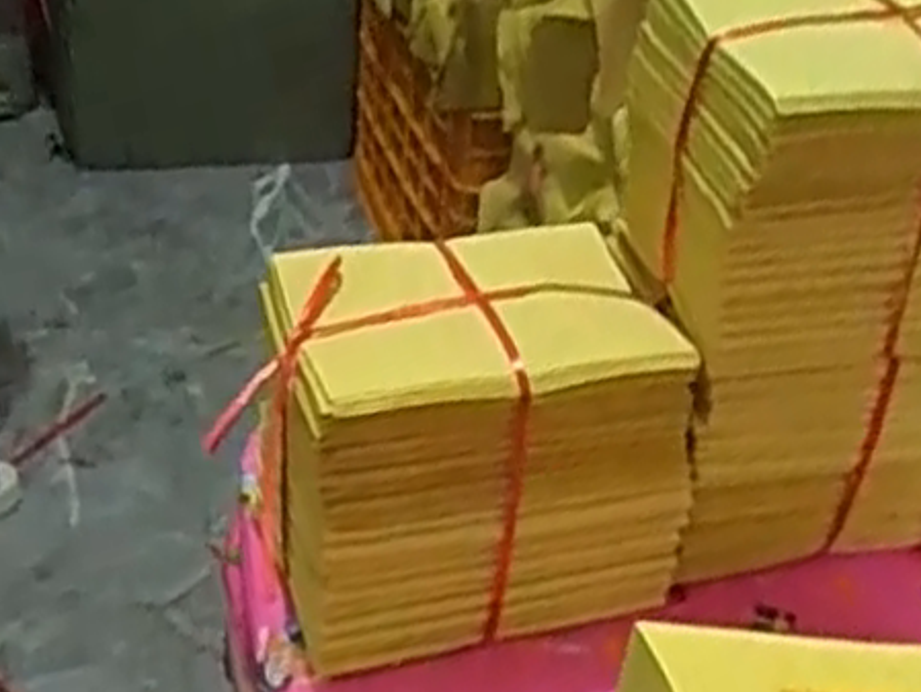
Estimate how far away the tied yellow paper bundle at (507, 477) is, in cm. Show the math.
Endpoints: (481, 234), (478, 645)
Actual size: about 18.3 cm
Size in the image = sqrt((481 - 478)^2 + (645 - 234)^2) = 411 px
Focal length: about 1480 px
Distance = focal length * actual size / size in the image = 1480 * 18.3 / 411 = 65.9 cm
